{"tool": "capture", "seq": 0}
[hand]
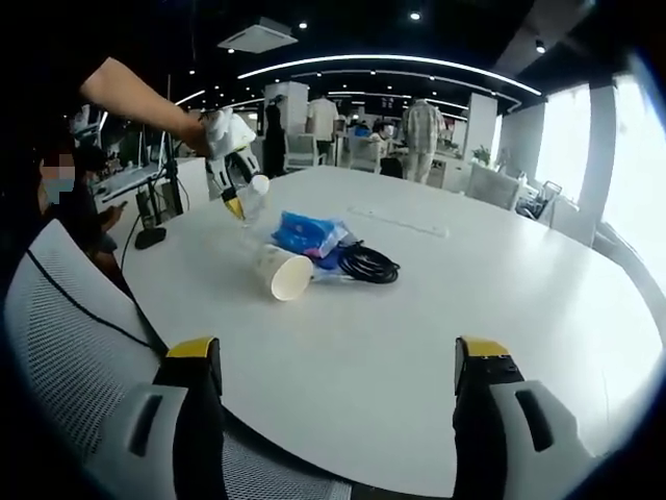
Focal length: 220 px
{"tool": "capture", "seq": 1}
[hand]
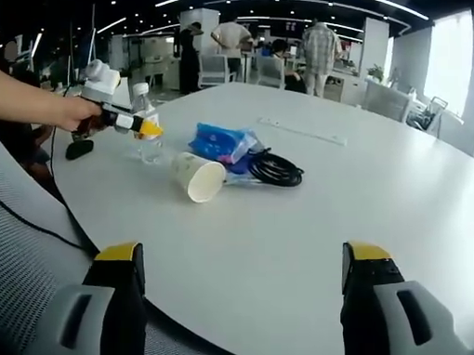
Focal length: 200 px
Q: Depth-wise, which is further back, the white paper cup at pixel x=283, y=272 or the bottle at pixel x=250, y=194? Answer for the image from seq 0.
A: The bottle
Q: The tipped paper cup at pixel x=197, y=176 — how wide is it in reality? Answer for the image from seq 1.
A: 9.3 cm
